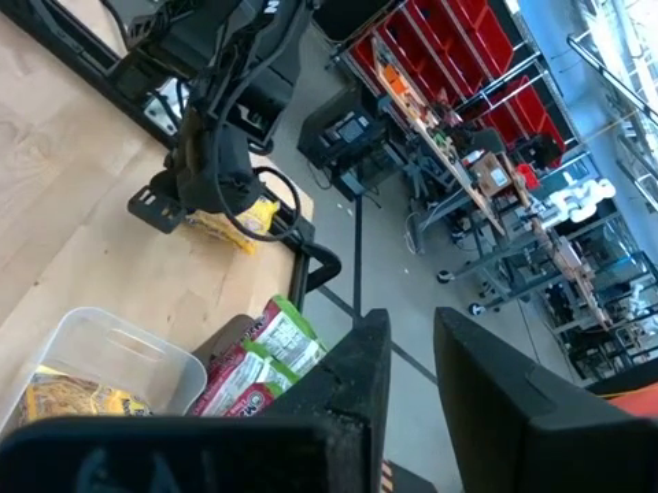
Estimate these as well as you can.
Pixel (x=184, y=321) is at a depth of 54.8 cm.
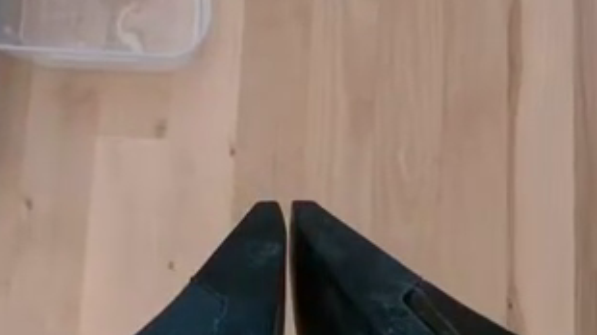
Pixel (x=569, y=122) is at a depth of 45.0 cm.
